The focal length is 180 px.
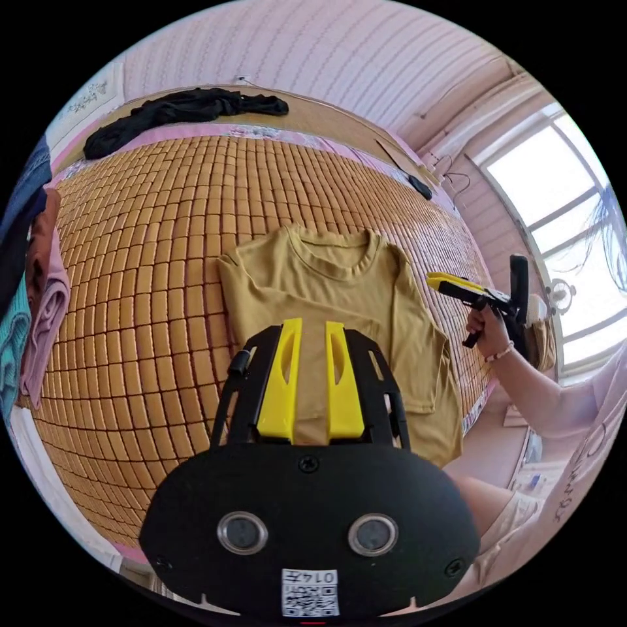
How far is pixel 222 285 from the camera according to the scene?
0.771 ft

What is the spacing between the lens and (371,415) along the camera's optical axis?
0.07 metres

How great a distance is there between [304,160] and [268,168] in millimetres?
130

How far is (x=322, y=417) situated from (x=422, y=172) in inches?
60.37

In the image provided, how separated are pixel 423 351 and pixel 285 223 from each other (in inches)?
15.43

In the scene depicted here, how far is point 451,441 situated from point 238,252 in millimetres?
665

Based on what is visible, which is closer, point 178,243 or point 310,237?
point 178,243

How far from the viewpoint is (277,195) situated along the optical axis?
0.32 meters

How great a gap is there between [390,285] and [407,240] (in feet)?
0.70

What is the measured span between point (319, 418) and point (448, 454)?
0.44 metres

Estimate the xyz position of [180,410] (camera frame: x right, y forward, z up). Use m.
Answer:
(-0.168, 0.173, -0.112)

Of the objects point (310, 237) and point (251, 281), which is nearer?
point (251, 281)

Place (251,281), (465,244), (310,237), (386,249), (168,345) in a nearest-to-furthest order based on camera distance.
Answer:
1. (168,345)
2. (251,281)
3. (310,237)
4. (386,249)
5. (465,244)

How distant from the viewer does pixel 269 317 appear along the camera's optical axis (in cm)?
25.5

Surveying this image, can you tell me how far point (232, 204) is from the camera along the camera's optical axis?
0.27m

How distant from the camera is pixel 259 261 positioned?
270 mm

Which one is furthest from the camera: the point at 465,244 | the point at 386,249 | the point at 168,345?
the point at 465,244

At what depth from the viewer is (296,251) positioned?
30.0cm

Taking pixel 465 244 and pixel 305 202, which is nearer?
pixel 305 202

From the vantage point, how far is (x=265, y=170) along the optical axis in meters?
0.33

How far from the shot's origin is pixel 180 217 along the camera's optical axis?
0.23 meters

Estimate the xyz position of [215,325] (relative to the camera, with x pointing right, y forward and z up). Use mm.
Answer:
(-132, 219, -8)

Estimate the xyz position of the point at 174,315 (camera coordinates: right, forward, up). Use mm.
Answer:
(-185, 198, 5)
